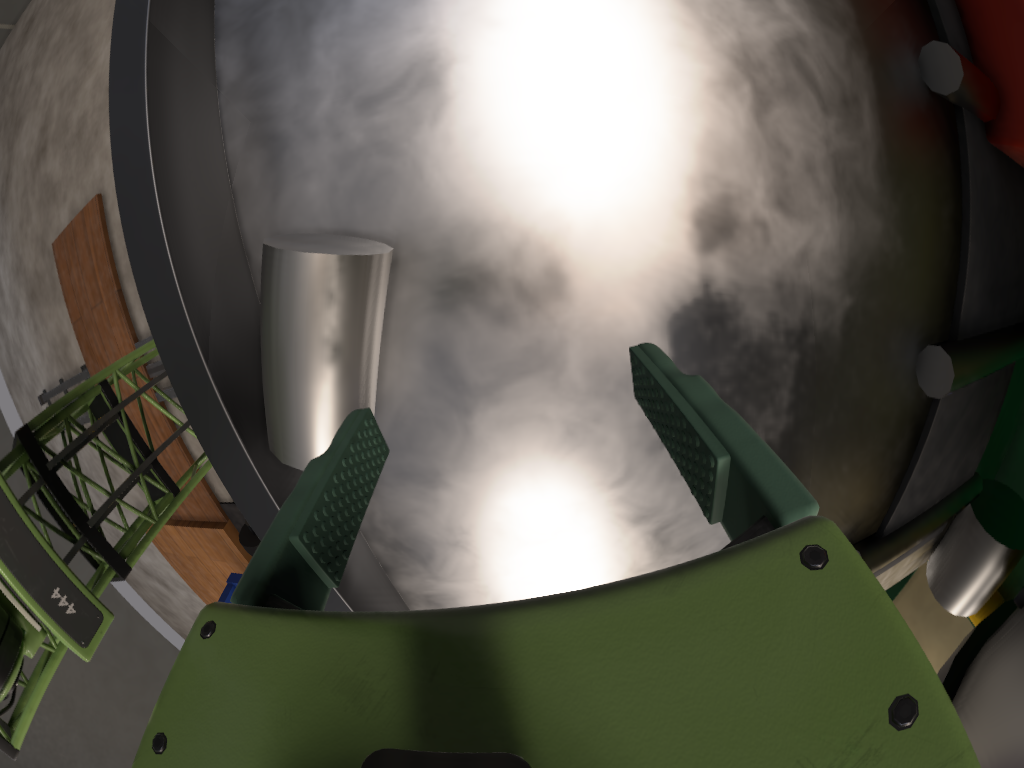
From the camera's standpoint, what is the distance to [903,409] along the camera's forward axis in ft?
0.889

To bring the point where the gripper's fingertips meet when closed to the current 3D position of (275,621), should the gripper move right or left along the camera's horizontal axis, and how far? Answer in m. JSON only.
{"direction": "left", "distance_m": 0.033}

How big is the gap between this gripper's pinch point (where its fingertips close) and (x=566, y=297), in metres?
0.104

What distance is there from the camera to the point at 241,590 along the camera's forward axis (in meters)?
0.066

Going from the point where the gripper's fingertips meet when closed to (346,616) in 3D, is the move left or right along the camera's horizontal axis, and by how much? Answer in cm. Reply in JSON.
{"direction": "left", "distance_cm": 2.0}

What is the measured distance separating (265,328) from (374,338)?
0.058m

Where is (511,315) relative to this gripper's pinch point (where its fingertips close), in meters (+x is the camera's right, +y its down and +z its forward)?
(0.004, -0.048, 0.083)

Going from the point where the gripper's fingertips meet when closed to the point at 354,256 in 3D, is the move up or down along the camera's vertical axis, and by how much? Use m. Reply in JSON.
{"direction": "up", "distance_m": 0.063}

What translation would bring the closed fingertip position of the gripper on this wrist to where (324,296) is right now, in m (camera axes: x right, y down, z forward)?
(-0.079, -0.046, 0.009)

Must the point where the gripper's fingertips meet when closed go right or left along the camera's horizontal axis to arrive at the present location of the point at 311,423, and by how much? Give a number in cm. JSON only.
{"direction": "left", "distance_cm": 10.0}

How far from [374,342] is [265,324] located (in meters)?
0.058

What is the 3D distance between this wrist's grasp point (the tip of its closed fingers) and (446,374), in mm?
107

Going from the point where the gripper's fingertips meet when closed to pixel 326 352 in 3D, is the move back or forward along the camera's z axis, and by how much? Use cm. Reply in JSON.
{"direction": "forward", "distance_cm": 2.2}

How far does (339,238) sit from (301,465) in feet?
0.421

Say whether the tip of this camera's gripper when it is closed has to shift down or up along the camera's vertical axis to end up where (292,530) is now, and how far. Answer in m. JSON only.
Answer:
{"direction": "down", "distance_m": 0.031}

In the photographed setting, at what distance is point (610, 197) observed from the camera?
198 mm

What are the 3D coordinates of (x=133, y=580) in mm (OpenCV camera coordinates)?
(-3473, 1803, 1980)

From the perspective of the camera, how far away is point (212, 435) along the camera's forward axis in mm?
182

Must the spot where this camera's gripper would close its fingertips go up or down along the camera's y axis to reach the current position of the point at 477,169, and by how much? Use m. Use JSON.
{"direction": "up", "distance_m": 0.126}

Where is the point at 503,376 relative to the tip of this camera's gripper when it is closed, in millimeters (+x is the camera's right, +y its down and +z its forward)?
(-1, -12, 100)
